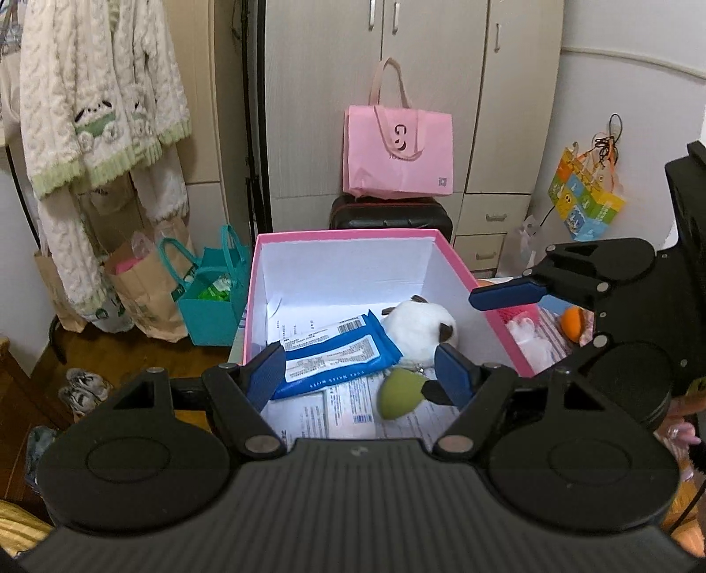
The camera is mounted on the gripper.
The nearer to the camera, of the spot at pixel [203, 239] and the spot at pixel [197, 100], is the spot at pixel [197, 100].
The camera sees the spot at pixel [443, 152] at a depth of 91.3 cm.
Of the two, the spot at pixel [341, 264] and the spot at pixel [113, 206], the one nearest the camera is the spot at pixel [341, 264].
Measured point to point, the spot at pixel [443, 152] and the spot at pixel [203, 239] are 92.0 cm apart.
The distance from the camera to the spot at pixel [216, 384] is 8.8 cm.
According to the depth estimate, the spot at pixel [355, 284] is 39.6 cm from the camera.
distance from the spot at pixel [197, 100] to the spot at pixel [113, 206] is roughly 50.4 cm
